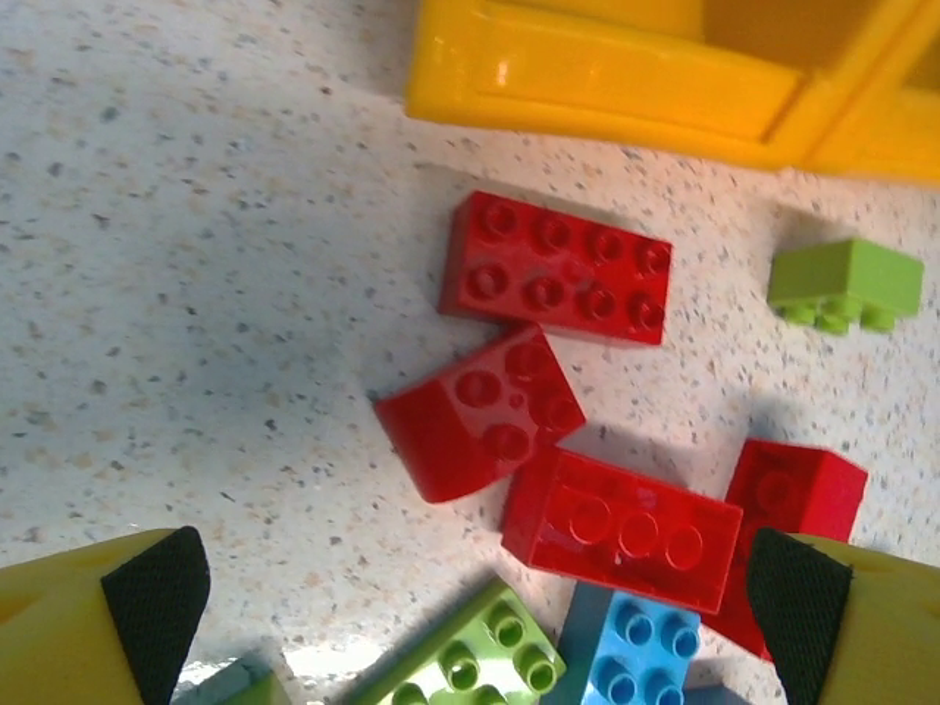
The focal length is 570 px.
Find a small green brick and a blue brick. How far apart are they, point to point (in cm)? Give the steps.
Small green brick: at (830, 287), depth ~ 18.0 cm
Blue brick: at (627, 646), depth ~ 16.0 cm
Gap in the image plane ~ 12.5 cm
Depth gap = 18.0 - 16.0 = 2.0 cm
Distance = sqrt(gap in the image plane**2 + depth gap**2) = sqrt(12.5**2 + 2.0**2) = 12.7 cm
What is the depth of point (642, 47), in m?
0.140
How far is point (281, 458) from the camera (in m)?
0.150
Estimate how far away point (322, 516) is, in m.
0.153
